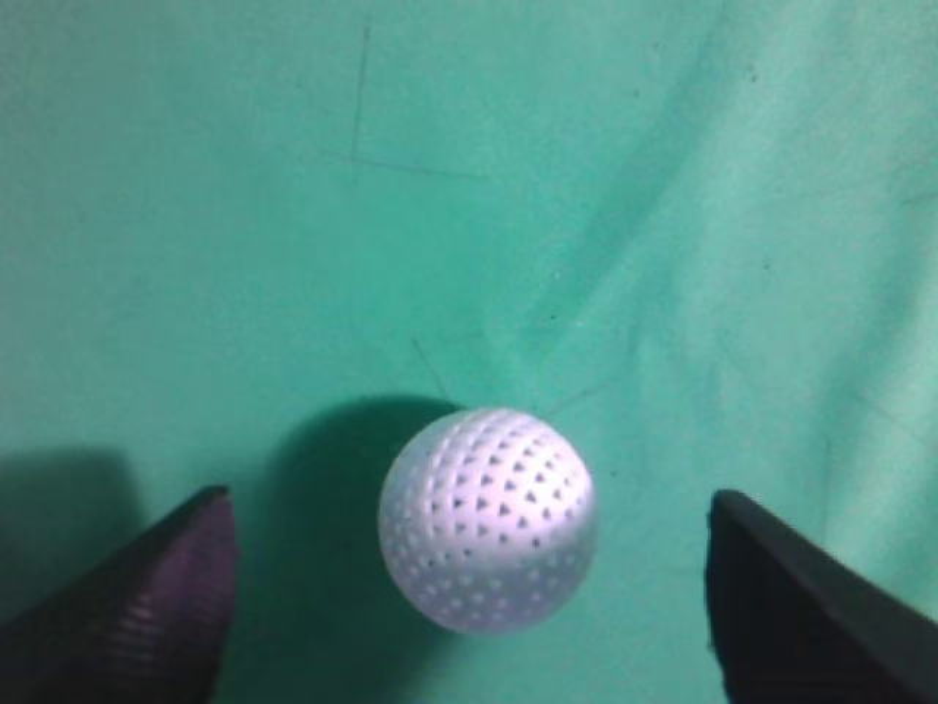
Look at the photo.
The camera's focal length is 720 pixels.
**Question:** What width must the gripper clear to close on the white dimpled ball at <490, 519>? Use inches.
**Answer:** 1.5 in

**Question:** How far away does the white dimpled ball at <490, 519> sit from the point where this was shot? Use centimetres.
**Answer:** 11.6 cm

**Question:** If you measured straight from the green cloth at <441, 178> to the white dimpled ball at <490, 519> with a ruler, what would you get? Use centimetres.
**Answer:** 7.3 cm

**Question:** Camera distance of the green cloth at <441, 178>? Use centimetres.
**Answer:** 15.3 cm

